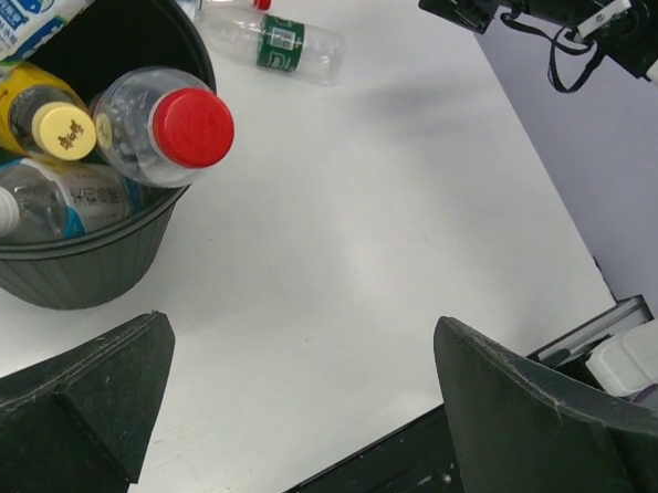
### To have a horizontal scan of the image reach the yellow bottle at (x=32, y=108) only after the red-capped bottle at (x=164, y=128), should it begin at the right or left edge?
right

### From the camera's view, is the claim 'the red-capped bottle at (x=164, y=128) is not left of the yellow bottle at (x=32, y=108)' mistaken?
no

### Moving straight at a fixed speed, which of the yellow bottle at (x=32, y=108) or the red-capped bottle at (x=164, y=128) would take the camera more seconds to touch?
the yellow bottle

